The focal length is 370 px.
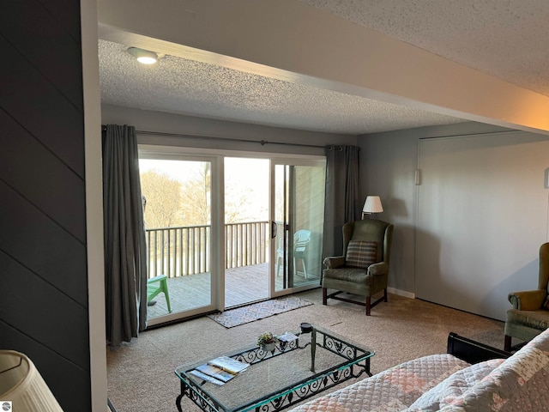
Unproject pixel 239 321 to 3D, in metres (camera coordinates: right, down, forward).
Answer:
(-0.39, 1.31, 4.18)

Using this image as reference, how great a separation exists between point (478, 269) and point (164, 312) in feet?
12.1

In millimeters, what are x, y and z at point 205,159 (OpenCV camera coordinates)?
(-801, -542, 4285)

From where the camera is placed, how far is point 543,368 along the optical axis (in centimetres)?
141

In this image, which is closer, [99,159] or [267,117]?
[99,159]

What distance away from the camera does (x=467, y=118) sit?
2.70m

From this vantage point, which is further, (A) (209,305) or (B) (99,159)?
(A) (209,305)

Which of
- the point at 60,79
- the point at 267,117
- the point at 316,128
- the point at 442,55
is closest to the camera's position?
the point at 60,79

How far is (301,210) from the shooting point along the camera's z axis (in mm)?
5367

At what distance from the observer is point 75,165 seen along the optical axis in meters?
1.02

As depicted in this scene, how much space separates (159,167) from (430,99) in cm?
285

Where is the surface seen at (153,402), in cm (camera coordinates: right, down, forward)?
(-87, 141, 265)

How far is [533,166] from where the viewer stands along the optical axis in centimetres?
392

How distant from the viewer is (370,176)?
560 centimetres

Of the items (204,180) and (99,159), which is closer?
(99,159)

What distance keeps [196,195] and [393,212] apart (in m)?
2.82

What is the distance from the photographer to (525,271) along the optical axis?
4012mm

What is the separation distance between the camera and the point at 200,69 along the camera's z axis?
240 centimetres

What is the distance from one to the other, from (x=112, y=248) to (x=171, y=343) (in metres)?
1.09

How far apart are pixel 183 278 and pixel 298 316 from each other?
1.43 m

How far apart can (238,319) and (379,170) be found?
9.67ft

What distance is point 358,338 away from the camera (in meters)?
3.74

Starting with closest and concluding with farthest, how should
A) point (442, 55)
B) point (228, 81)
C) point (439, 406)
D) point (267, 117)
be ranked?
1. point (439, 406)
2. point (442, 55)
3. point (228, 81)
4. point (267, 117)
